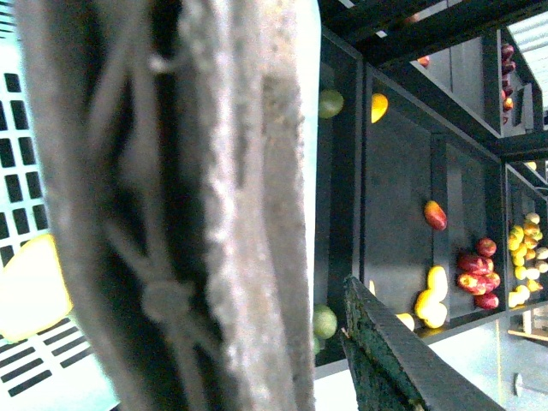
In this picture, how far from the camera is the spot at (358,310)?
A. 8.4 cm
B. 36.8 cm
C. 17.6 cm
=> A
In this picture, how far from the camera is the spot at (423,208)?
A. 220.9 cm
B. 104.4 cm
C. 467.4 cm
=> B
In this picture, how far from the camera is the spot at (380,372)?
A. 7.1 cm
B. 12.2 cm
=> A
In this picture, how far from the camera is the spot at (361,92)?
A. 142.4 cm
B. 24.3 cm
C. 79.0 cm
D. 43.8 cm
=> C
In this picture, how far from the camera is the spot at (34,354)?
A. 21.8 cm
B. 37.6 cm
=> A
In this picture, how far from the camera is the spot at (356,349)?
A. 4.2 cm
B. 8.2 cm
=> B
